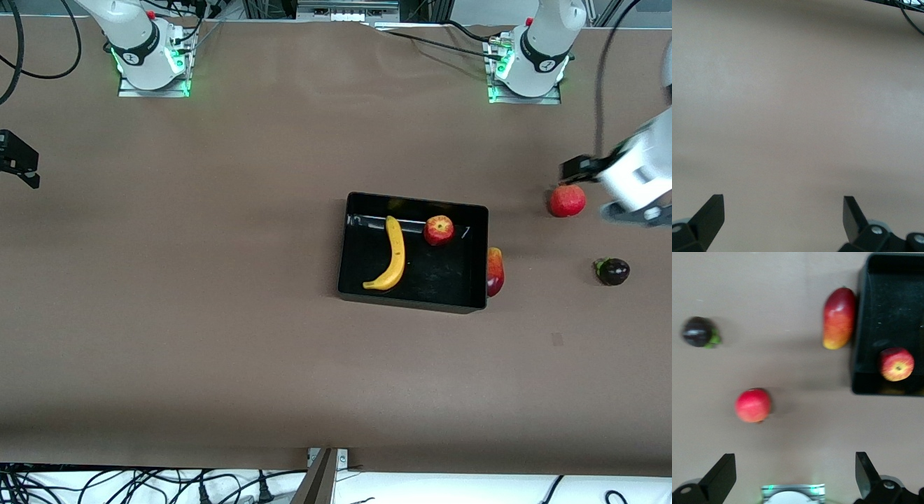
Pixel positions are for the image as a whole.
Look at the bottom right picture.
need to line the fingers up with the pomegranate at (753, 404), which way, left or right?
left

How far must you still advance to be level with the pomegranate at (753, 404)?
29.2 cm

